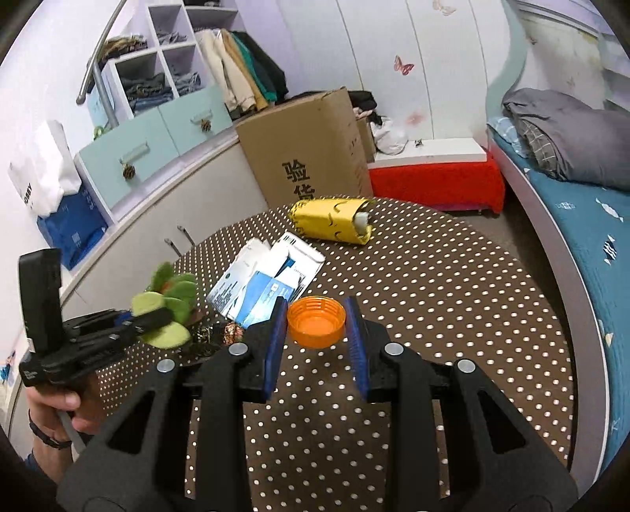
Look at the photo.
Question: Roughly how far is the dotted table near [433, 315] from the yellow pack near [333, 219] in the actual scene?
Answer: 14.1 cm

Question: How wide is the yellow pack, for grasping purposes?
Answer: 5.0 cm

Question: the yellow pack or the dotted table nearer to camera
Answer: the dotted table

